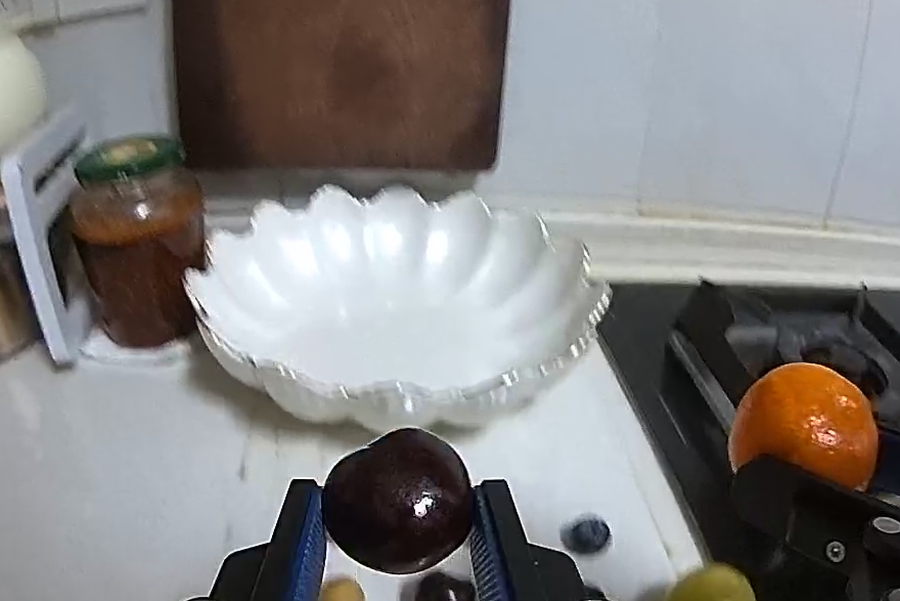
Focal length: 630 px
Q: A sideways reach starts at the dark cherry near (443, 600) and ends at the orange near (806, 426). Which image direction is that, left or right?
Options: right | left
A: right
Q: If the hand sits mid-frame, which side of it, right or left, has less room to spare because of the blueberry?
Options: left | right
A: right
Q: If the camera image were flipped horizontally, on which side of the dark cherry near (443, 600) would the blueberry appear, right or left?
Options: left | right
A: left
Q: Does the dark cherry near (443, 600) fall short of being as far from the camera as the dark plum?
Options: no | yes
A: no
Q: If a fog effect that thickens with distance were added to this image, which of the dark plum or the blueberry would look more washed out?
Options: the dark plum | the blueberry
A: the blueberry
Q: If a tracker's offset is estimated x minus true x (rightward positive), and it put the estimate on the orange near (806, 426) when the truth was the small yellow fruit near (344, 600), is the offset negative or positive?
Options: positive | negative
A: positive
